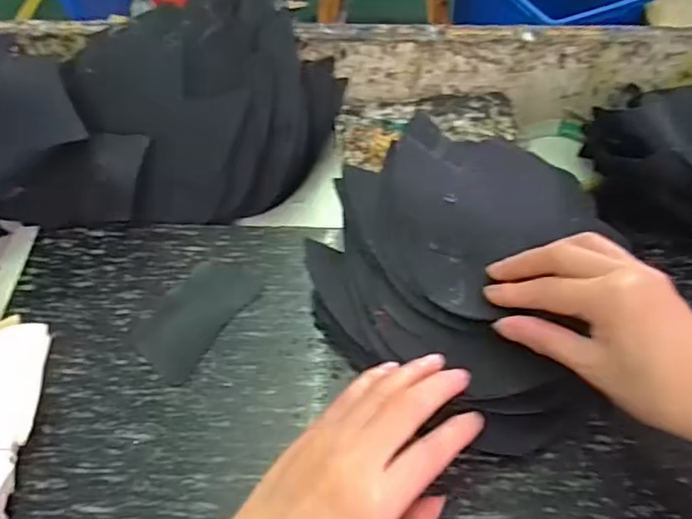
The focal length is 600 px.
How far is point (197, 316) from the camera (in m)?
0.426
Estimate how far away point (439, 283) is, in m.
0.383
